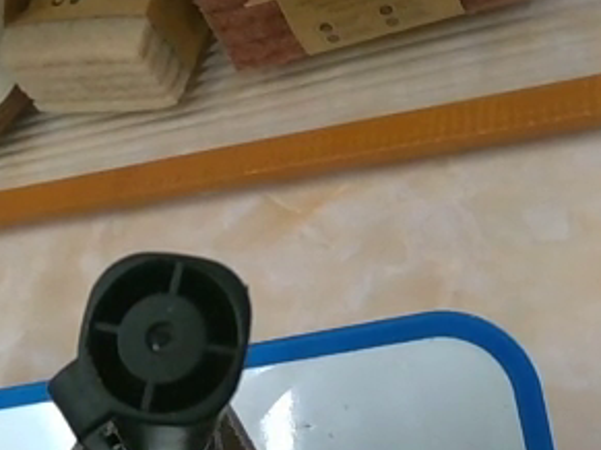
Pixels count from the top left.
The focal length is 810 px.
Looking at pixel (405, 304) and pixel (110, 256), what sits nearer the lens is pixel (405, 304).
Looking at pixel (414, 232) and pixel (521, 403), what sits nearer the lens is pixel (521, 403).
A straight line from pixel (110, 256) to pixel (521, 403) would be 28.6 centimetres long.
